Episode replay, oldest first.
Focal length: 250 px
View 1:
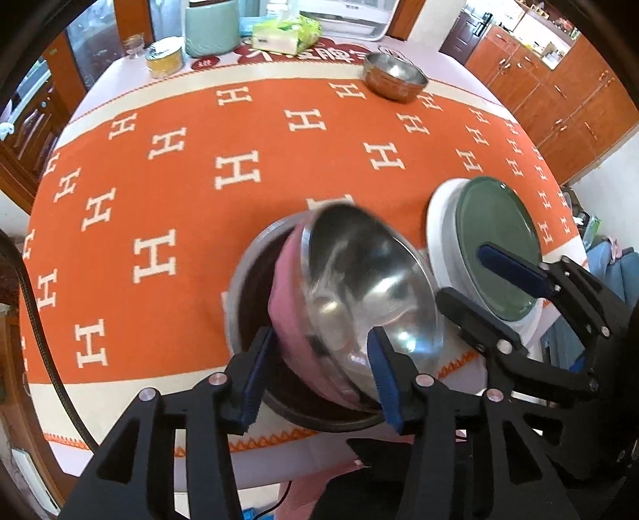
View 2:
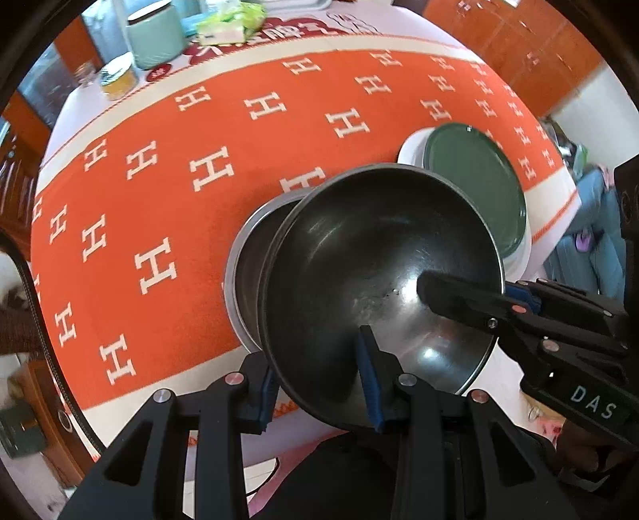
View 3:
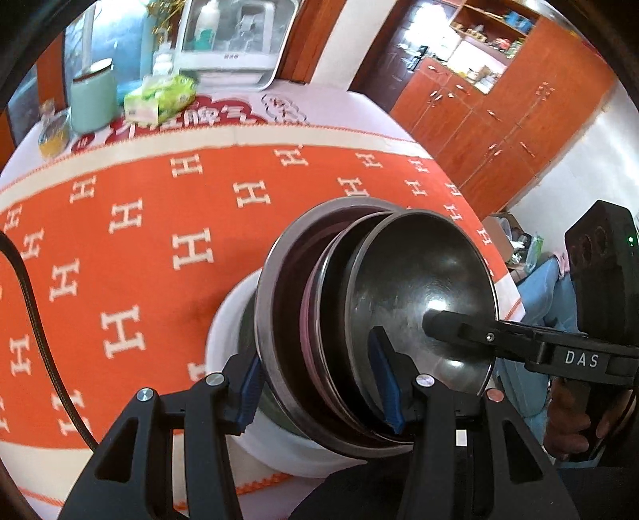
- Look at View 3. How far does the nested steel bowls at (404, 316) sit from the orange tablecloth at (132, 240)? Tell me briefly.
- 24.9 cm or so.
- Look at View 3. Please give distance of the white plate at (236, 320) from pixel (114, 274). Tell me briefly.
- Around 13.0 cm, point to point.
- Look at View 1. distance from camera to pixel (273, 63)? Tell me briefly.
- Approximately 30.1 cm.
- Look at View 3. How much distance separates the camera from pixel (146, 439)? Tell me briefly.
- I'd say 4.2 cm.
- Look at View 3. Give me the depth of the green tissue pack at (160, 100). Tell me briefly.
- The green tissue pack at (160, 100) sits about 28.6 cm away.
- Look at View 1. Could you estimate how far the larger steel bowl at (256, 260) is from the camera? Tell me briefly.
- The larger steel bowl at (256, 260) sits about 14.0 cm away.
